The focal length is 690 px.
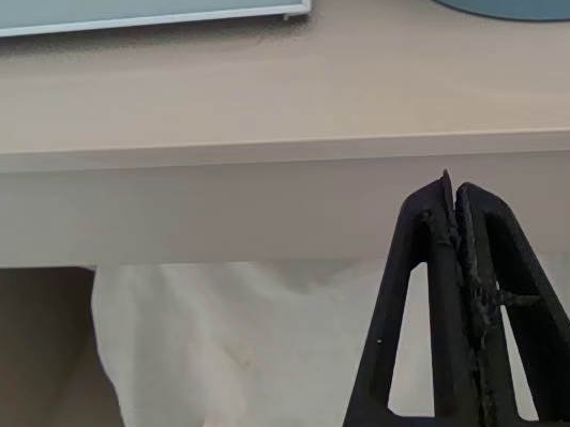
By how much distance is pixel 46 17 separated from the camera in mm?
491

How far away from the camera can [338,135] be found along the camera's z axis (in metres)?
0.39

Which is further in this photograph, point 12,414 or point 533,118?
point 12,414

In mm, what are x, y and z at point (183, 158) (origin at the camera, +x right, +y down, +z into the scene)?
(-55, -30, 407)

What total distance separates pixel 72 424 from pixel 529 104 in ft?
2.27

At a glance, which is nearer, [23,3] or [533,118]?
[533,118]

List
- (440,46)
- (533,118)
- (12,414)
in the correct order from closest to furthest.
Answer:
(533,118) < (440,46) < (12,414)

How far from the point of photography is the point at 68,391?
0.90m

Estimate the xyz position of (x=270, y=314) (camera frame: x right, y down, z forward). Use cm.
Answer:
(-1.2, 9.2, 65.1)

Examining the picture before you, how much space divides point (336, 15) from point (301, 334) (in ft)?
0.99

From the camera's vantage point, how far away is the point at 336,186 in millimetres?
406

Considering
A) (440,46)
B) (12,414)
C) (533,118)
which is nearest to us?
(533,118)

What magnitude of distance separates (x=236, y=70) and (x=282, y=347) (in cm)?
30.7

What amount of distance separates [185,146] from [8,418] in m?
0.54

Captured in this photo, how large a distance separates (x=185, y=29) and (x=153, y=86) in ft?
0.24

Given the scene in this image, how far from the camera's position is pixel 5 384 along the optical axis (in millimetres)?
805

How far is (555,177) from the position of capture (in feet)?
1.25

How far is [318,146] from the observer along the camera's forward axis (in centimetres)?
38.6

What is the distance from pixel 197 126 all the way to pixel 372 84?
0.343 feet

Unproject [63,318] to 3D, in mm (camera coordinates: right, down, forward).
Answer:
(-271, 131, 922)

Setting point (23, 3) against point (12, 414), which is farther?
point (12, 414)

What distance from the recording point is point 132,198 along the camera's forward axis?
0.44 m

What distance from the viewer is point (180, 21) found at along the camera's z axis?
0.48 meters
